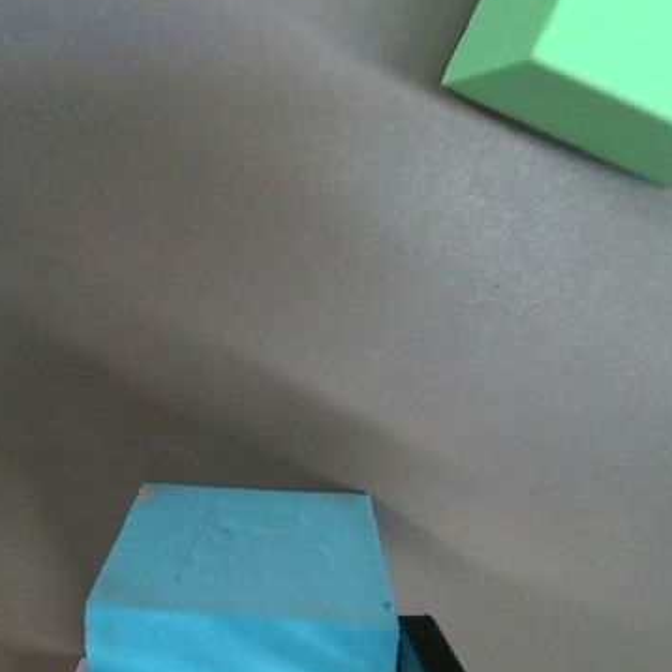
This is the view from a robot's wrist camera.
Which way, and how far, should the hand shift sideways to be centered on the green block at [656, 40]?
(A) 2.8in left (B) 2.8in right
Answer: B
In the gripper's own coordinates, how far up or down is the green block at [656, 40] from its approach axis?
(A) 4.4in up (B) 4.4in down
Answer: A
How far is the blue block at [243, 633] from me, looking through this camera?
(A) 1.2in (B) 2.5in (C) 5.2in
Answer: C
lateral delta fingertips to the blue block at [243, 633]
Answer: 0.5in right
